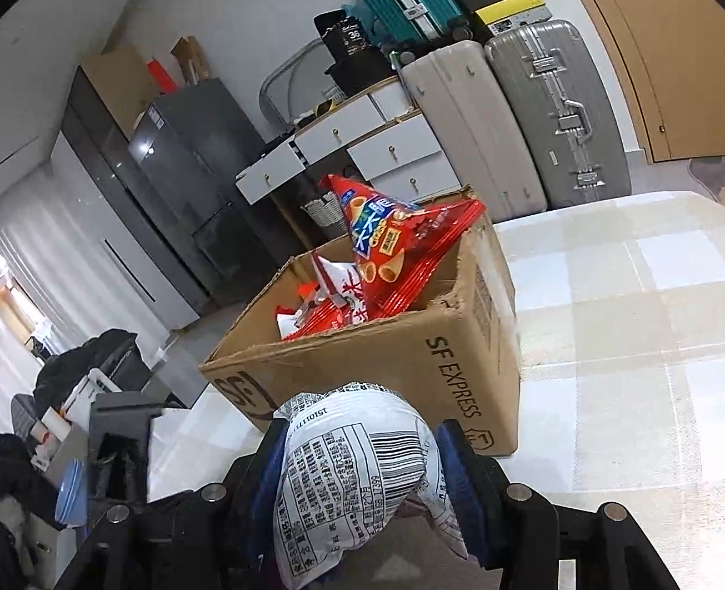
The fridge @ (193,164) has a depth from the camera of 172.0 cm.
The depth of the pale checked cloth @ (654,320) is 17.3 cm.
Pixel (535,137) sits 101.6 cm from the camera.
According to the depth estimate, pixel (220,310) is 280.3 cm from the camera.
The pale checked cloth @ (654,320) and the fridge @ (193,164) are 210.2 cm apart.
